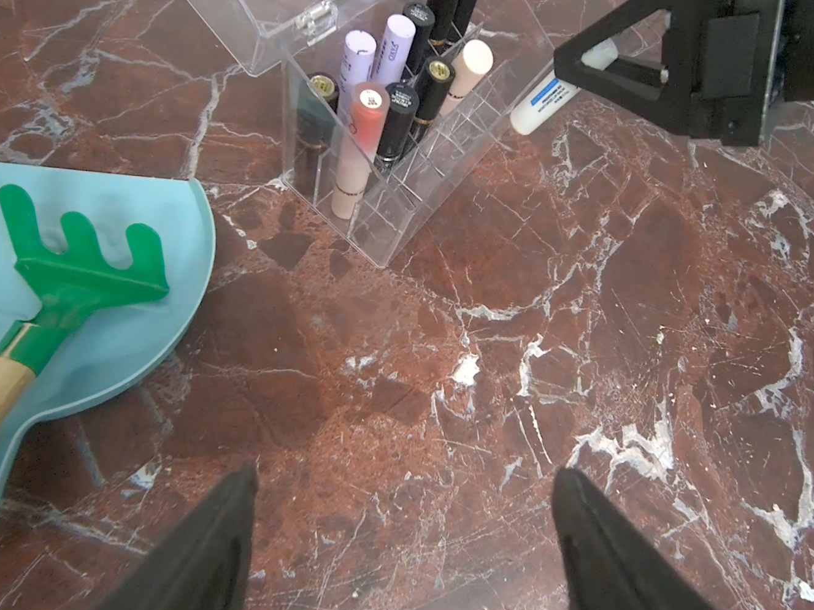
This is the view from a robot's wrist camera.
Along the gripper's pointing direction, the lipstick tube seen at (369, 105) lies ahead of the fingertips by 6.0 inches.
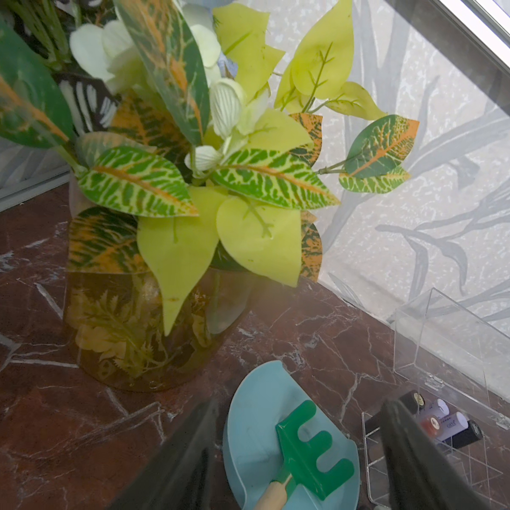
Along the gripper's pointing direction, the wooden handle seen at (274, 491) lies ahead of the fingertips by 2.2 inches.
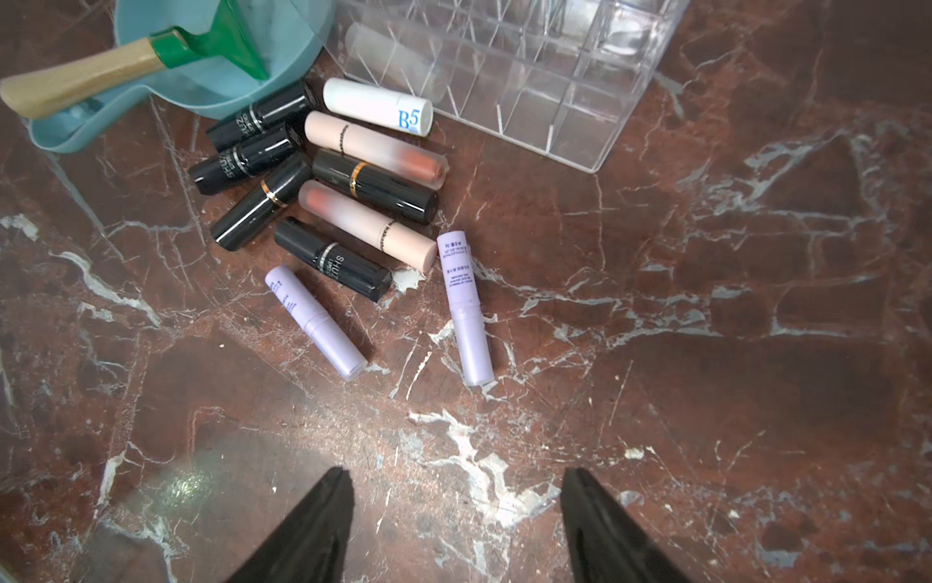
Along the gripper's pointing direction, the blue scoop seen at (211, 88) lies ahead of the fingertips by 8.2 inches.
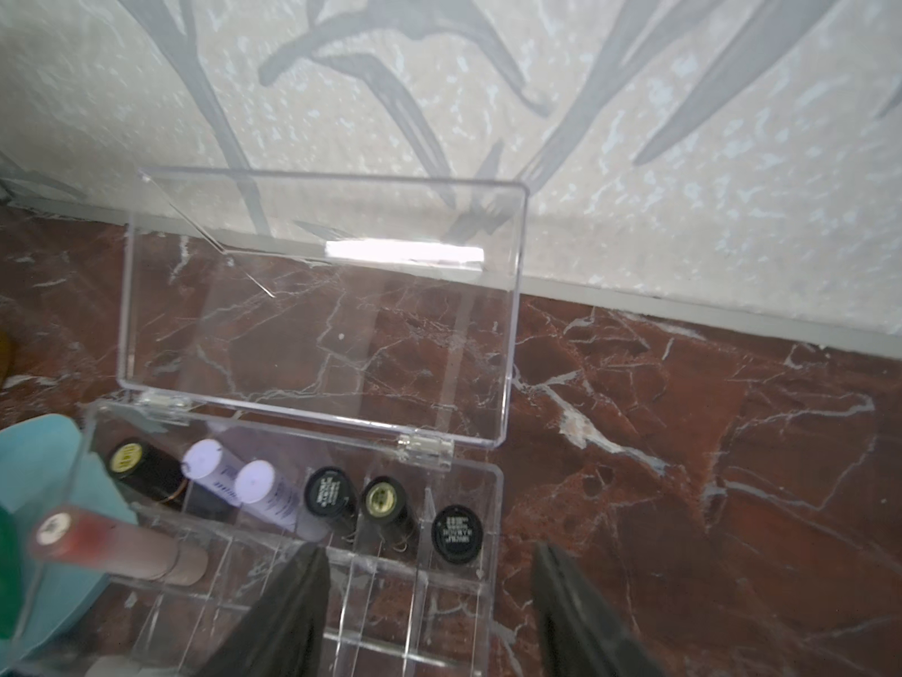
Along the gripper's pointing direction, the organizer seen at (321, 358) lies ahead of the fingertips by 7.6 inches.
